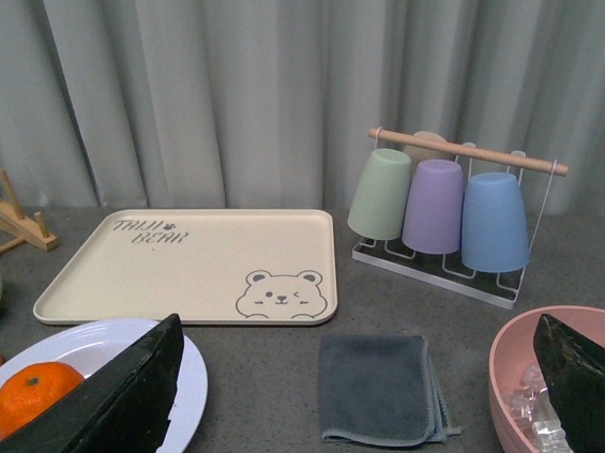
> Should the operator aim the camera further right or left to push the pink bowl at x=583, y=395 out of the frame sooner? Format: JSON
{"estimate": "left"}
> If this picture were projected onto a screen, which side would the pink bowl at x=583, y=395 be on for the audience in front: left or right? Format: JSON
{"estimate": "right"}
